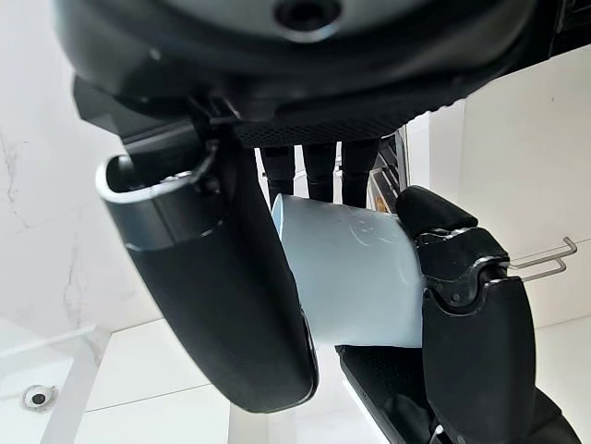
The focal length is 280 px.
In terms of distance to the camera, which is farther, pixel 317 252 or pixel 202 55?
pixel 317 252

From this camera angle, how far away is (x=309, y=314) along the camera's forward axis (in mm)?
101

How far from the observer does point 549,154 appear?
1.346ft

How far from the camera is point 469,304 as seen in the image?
9.5 centimetres

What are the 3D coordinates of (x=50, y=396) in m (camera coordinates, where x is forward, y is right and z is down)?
(1.078, -0.960, 0.647)

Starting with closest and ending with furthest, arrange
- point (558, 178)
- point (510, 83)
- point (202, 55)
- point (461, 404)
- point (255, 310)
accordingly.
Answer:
1. point (202, 55)
2. point (255, 310)
3. point (461, 404)
4. point (510, 83)
5. point (558, 178)

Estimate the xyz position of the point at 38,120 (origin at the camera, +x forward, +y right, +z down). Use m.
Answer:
(0.689, -0.641, -0.277)

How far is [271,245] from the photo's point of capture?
0.251ft

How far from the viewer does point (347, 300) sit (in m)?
0.102

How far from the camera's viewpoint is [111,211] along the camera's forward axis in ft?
0.206

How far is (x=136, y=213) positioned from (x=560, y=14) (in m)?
0.154

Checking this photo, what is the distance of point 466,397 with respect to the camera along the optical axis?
0.102 metres

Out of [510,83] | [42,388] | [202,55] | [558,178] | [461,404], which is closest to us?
[202,55]

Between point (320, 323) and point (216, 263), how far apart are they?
0.052 meters

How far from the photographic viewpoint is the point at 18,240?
890 millimetres

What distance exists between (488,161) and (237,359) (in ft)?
1.541

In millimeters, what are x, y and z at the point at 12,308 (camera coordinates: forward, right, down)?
(1057, -1086, 296)

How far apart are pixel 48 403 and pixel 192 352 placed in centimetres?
148.7

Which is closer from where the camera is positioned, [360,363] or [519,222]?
[360,363]

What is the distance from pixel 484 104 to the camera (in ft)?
1.170

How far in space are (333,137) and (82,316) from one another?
1.409m

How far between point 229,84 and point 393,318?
9.5cm

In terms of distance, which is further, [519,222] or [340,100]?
[519,222]
